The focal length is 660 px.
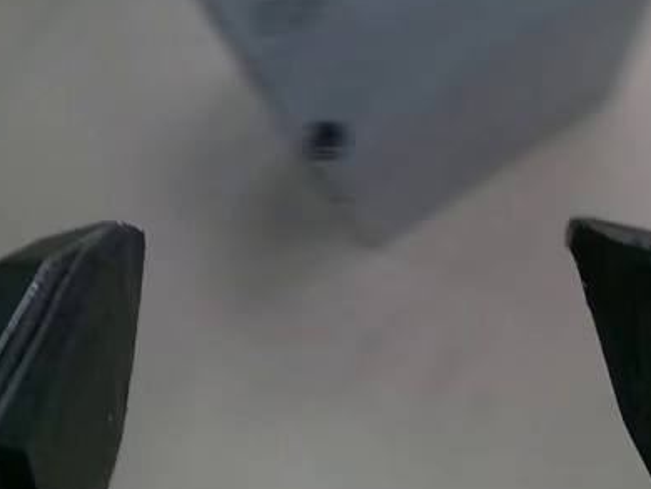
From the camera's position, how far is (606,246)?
0.294ft

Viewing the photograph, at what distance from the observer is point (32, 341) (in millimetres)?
62

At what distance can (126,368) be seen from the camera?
89 millimetres

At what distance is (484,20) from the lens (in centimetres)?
11.4

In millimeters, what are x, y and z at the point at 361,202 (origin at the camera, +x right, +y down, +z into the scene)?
(7, -9, 135)

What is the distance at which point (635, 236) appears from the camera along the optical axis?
0.086 meters

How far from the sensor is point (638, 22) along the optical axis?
0.135m

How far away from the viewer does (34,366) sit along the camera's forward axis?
0.061 meters

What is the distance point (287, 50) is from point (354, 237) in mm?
58

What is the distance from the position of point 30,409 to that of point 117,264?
2.8cm

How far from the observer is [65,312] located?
0.220 ft

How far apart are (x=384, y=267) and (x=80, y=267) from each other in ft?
0.321

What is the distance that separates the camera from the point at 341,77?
0.117m

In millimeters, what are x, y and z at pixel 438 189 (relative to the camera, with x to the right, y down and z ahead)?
(25, -12, 148)

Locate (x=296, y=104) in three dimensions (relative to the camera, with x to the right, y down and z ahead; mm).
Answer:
(-5, -25, 117)
